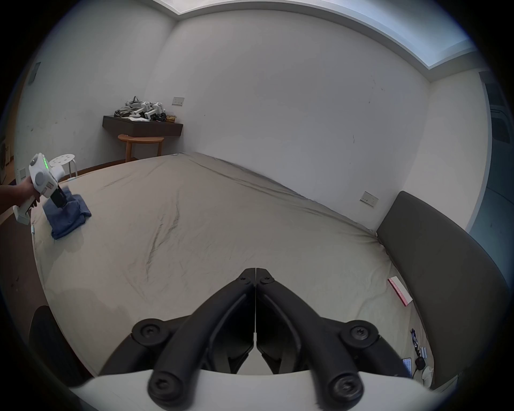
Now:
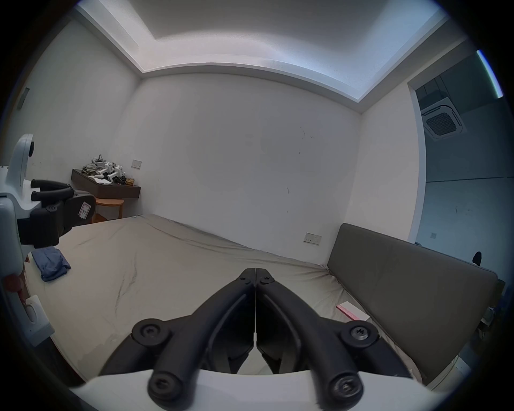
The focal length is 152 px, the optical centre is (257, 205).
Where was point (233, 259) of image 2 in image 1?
[289, 206]
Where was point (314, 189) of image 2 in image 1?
[380, 146]
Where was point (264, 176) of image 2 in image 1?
[329, 119]
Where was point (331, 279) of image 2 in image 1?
[381, 248]
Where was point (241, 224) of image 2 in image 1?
[298, 168]
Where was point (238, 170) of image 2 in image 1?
[300, 108]
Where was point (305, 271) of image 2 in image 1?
[358, 233]
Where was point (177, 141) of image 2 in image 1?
[226, 74]
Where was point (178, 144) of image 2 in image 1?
[228, 77]
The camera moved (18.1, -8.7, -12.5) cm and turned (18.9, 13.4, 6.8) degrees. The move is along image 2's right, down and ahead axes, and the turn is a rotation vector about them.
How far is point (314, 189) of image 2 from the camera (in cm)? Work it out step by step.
Same point in image 1: (380, 146)
Lens distortion: too large to triangulate
Depth by eye ≈ 143.0 cm
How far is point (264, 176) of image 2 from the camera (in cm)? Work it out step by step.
Same point in image 1: (329, 119)
Lens distortion: too large to triangulate
Depth by eye ≈ 143.3 cm
